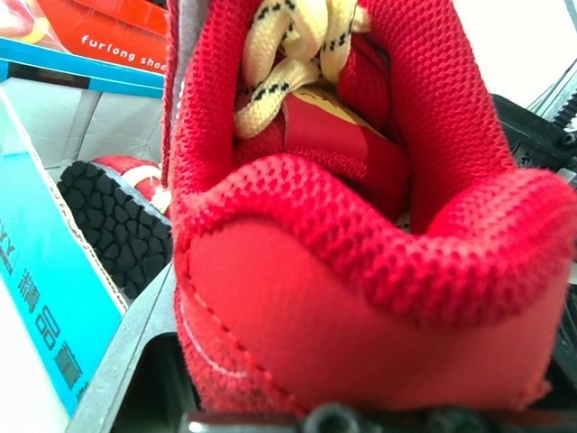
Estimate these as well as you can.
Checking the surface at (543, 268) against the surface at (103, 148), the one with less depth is the surface at (543, 268).
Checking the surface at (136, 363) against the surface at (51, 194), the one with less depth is the surface at (136, 363).
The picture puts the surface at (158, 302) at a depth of three inches.
